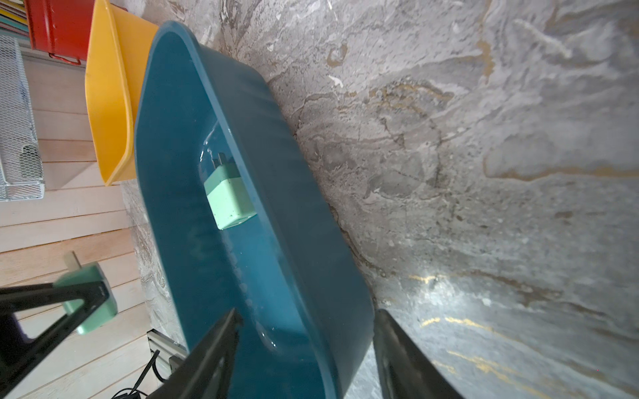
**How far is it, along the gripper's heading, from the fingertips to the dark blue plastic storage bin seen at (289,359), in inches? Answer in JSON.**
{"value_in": 2.2}

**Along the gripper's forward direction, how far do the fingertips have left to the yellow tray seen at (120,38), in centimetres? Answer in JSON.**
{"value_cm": 20.6}

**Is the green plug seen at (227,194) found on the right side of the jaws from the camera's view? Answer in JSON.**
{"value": false}

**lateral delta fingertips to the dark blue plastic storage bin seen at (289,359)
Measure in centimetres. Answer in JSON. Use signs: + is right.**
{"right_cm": -1.8}

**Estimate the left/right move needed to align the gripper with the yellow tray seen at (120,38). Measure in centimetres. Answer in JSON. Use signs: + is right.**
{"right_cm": -19.3}

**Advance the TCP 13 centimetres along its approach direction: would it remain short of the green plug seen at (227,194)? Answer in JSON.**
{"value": false}

